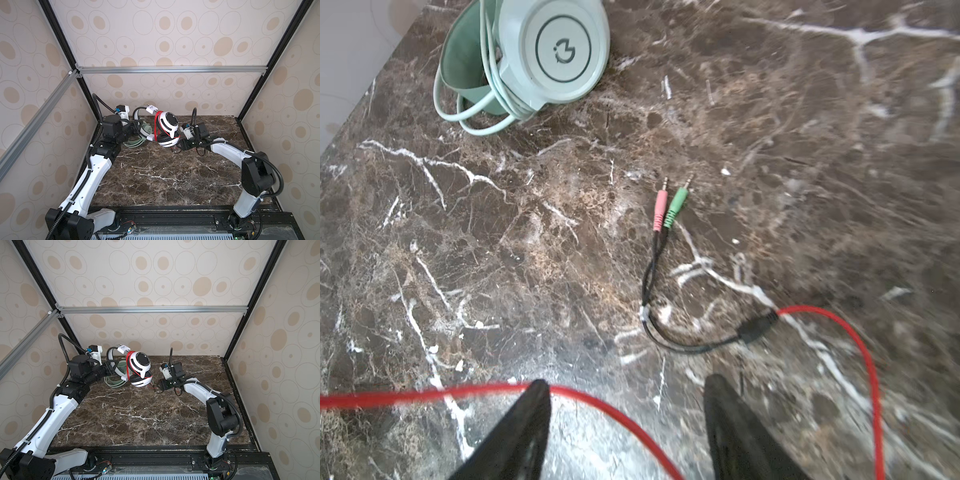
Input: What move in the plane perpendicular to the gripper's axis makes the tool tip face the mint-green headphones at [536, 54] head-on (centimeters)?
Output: I'd say 7.7 cm to the left and 11.5 cm up.
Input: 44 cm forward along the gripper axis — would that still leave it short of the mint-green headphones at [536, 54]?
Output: No.
